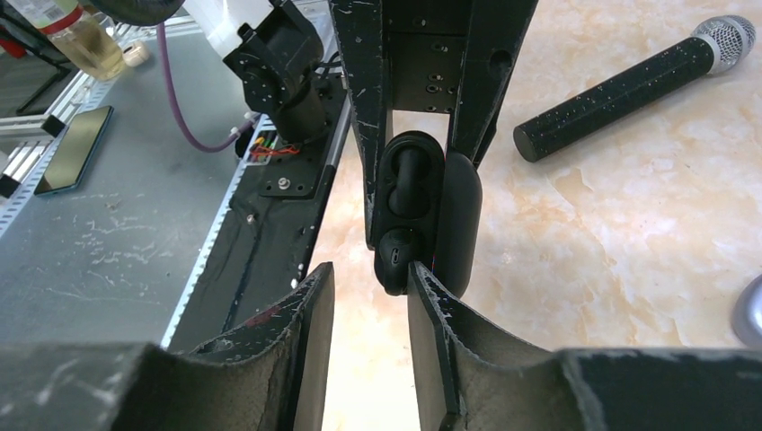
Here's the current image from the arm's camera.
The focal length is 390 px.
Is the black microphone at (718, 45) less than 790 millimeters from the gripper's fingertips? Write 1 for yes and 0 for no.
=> 1
